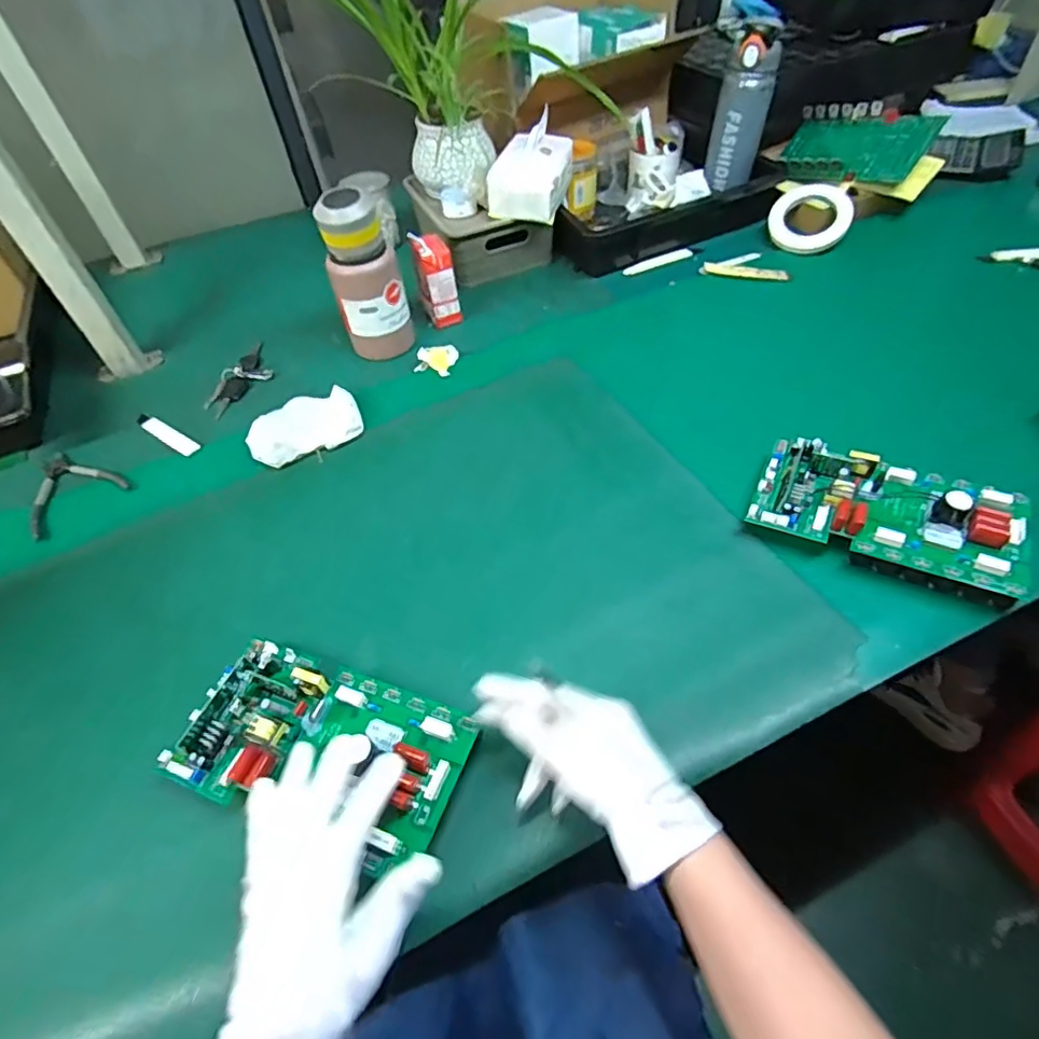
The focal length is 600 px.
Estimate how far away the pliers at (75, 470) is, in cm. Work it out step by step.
Opposite edges: (31, 537), (130, 480)
Physical size across the view ≈ 14.0 cm
Size in pixels = √((130 − 31)² + (537 − 480)²) = 114 px
Distance from the camera = focal length × physical size / size in pixels = 600 × 14.0 / 114 = 73.7 cm
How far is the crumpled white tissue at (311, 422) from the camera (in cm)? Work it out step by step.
Opposite edges: (247, 447), (358, 407)
Physical size across the view ≈ 14.8 cm
Size in pixels = √((358 − 247)² + (447 − 407)²) = 118 px
Distance from the camera = focal length × physical size / size in pixels = 600 × 14.8 / 118 = 75.3 cm
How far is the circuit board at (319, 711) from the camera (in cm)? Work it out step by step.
Opposite edges: (206, 691), (444, 812)
Physical size across the view ≈ 20.6 cm
Size in pixels = √((444 − 206)² + (812 − 691)²) = 267 px
Distance from the camera = focal length × physical size / size in pixels = 600 × 20.6 / 267 = 46.3 cm
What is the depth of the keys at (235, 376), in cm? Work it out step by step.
Opposite edges: (204, 408), (264, 364)
Physical size across the view ≈ 10.6 cm
Size in pixels = √((264 − 204)² + (408 − 364)²) = 74 px
Distance from the camera = focal length × physical size / size in pixels = 600 × 10.6 / 74 = 85.9 cm
